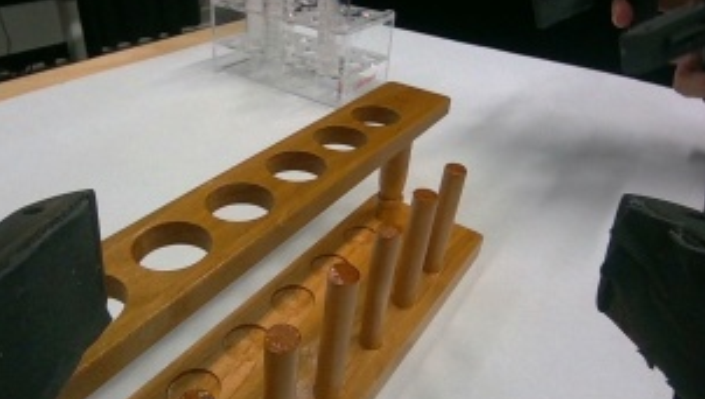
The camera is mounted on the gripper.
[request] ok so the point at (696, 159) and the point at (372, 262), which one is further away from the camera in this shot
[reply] the point at (696, 159)
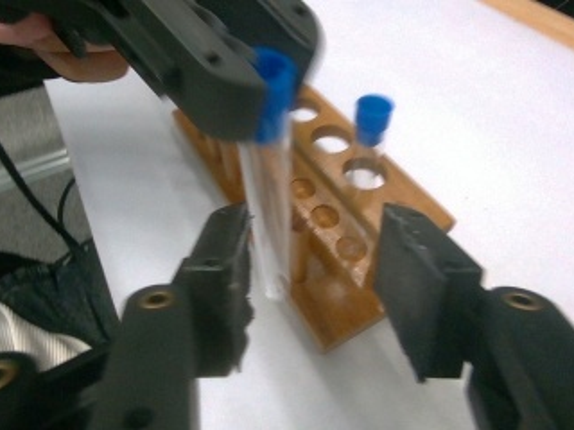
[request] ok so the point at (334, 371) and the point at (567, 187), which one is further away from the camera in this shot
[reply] the point at (567, 187)
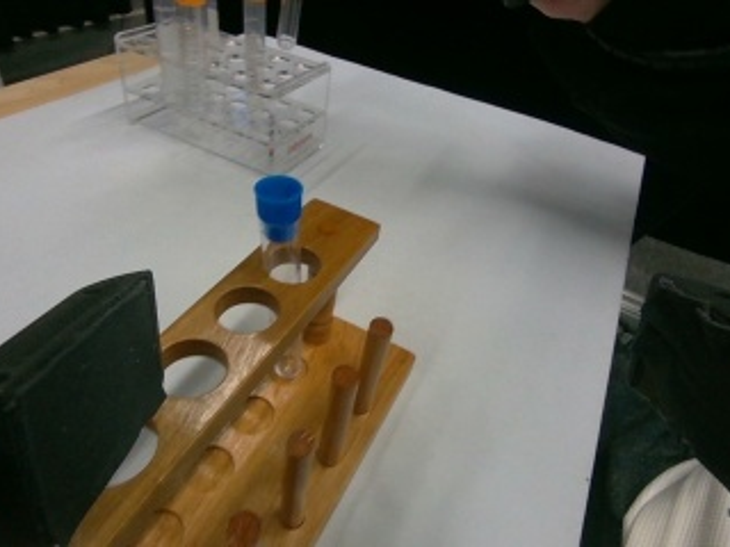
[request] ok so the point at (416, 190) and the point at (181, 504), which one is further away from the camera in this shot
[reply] the point at (416, 190)
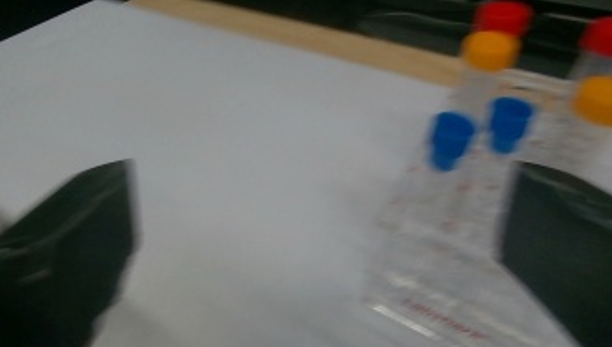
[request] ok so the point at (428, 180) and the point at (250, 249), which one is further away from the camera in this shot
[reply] the point at (250, 249)
